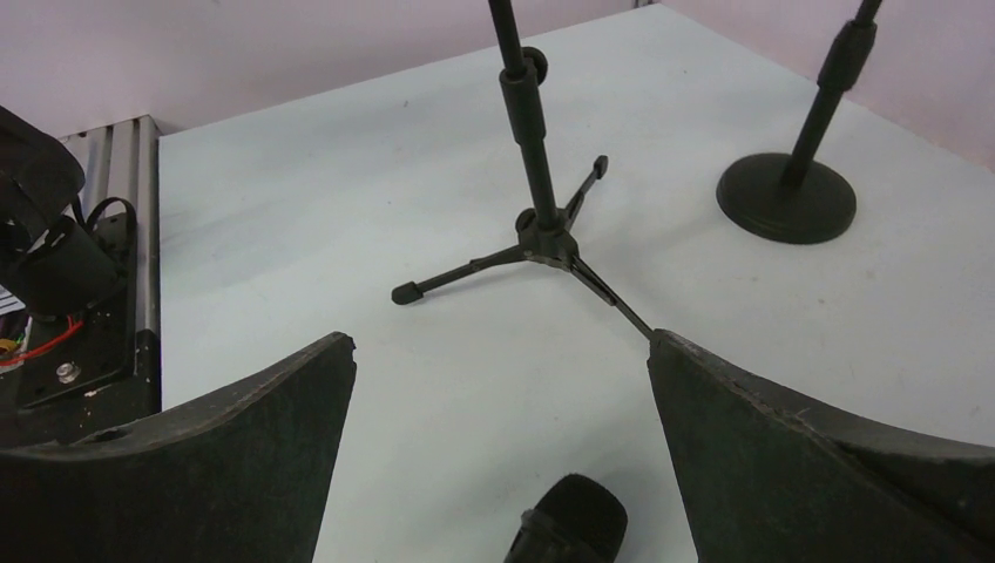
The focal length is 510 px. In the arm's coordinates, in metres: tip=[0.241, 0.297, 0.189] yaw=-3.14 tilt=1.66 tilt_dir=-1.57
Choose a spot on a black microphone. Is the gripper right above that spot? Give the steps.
Black microphone: pixel (572, 533)
Spot straight below the gripper: (517, 516)
Offset right in the image ≈ 0.025 m
Offset up in the image ≈ -0.012 m
Image right, in the arm's axes = (cos(yaw), sin(yaw)) = (cos(-3.14), sin(-3.14)) = (-1.000, -0.002)
Image up, in the arm's axes = (-sin(yaw), cos(yaw)) = (0.002, -1.000)
Move = offset right × image right + offset up × image up = 0.025 × (-1.000, -0.002) + (-0.012) × (0.002, -1.000) = (-0.025, 0.012) m
Target = tip + move = (0.241, 0.297) + (-0.025, 0.012) = (0.216, 0.309) m
Distance to move = √((-0.025)² + 0.012²) = 0.028 m
Lined up (within 0.02 m)? 0.028 ≥ 0.02, so no
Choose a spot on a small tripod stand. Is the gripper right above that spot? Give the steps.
Small tripod stand: pixel (520, 81)
Spot straight below the gripper: (517, 516)
Offset right in the image ≈ 0.010 m
Offset up in the image ≈ 0.144 m
Image right, in the arm's axes = (cos(yaw), sin(yaw)) = (cos(-3.14), sin(-3.14)) = (-1.000, -0.002)
Image up, in the arm's axes = (-sin(yaw), cos(yaw)) = (0.002, -1.000)
Move = offset right × image right + offset up × image up = 0.010 × (-1.000, -0.002) + 0.144 × (0.002, -1.000) = (-0.010, -0.144) m
Target = tip + move = (0.241, 0.297) + (-0.010, -0.144) = (0.231, 0.153) m
Distance to move = √((-0.010)² + (-0.144)²) = 0.144 m
Lined up (within 0.02 m)? 0.144 ≥ 0.02, so no
